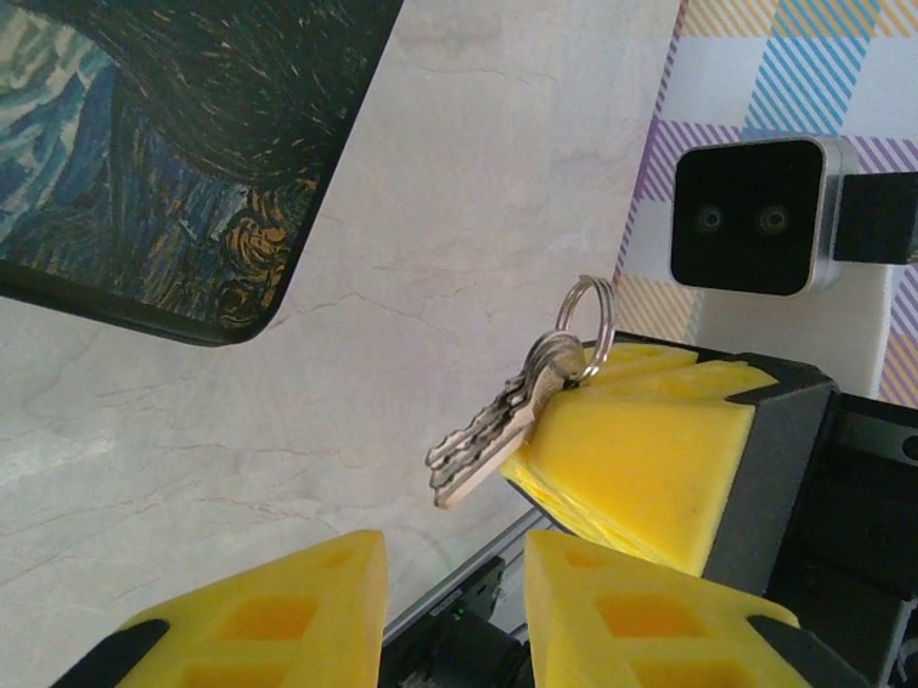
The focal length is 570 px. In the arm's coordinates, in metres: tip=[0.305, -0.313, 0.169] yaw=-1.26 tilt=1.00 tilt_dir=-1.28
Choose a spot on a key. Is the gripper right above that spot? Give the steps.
Key: at (485, 442)
Where the gripper would land: (29, 345)
Error right in the image ≈ 0.016 m
Error up in the image ≈ 0.013 m (as if seen from straight overhead; perspective puts the point's pixel below the landing spot)
Image right, in the arm's axes = (cos(yaw), sin(yaw)) = (cos(-1.26), sin(-1.26)) = (0.306, -0.952)
Image up, in the arm's axes = (-sin(yaw), cos(yaw)) = (0.952, 0.306)
Move = error right × image right + error up × image up = 0.016 × (0.306, -0.952) + 0.013 × (0.952, 0.306) = (0.017, -0.011) m
New position = tip + move = (0.305, -0.313) + (0.017, -0.011) = (0.322, -0.324) m
Distance to move = √(0.017² + (-0.011)²) = 0.02025 m
Lined up (within 0.02 m)? 0.02025 ≥ 0.02, so no
